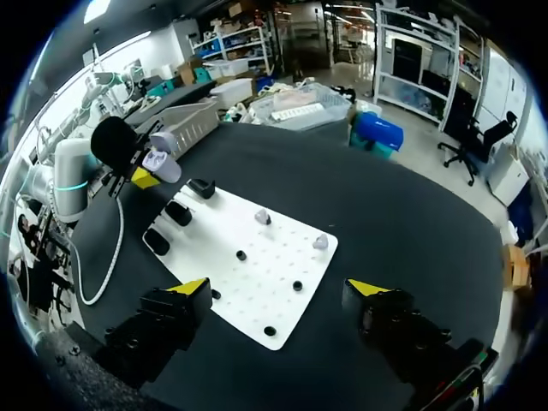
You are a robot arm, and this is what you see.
### Is the spot at (186, 112) farther from the camera than the spot at (348, 70), or is it the other way around?
the spot at (348, 70)

### Guess how far the spot at (257, 67) is from the lens. In cm, please. Roughly is fine.
approximately 256 centimeters

### please estimate depth for the spot at (363, 265)
In cm, please. Roughly is fine.
approximately 21 centimeters

### depth of the spot at (167, 117) relative to the spot at (262, 241), how much more
In cm, please. Roughly is fine.
approximately 33 centimeters

### Give the depth of the spot at (175, 228) relative to the camera. In cm, please. Roughly is fine.
approximately 27 centimeters

### How long would a straight line from the spot at (167, 117) to the spot at (186, 112) be? In cm, please. Roughly is fine.
approximately 15 centimeters

